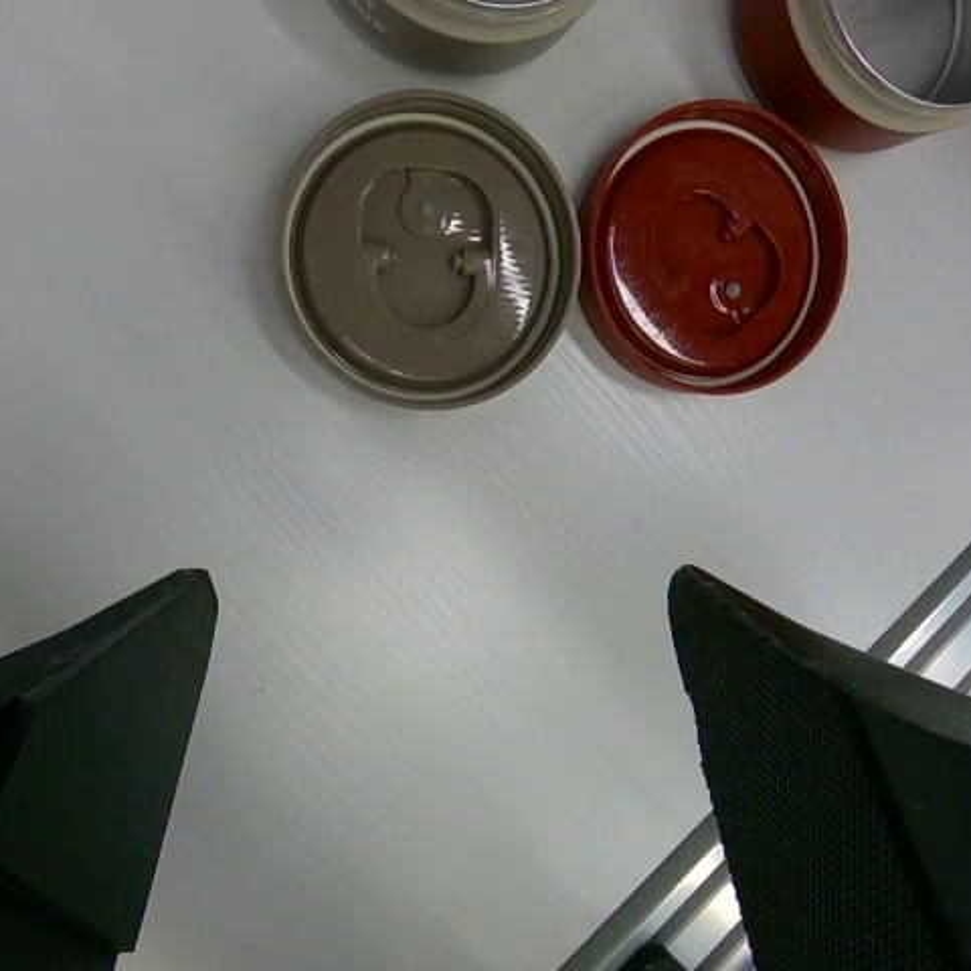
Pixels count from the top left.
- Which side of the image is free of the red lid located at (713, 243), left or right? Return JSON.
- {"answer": "left"}
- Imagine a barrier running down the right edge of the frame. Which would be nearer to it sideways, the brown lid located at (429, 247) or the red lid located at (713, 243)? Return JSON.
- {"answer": "the red lid"}
